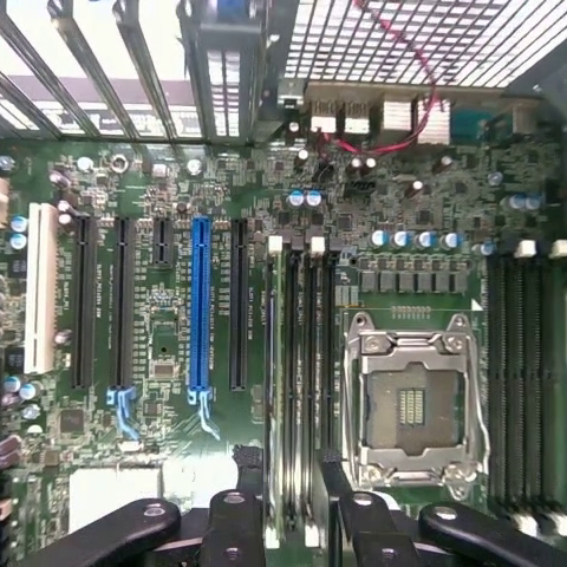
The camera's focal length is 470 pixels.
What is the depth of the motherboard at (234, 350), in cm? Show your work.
Actual size: about 30.4 cm
Opposite edges: (3, 355), (556, 345)
Size in pixels = sqrt((556 - 3)^2 + (355 - 345)^2) = 553 px
Depth = focal length * actual size / size in pixels = 470 * 30.4 / 553 = 25.8 cm
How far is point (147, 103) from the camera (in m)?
0.21
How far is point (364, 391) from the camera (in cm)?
25.1
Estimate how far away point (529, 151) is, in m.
0.27
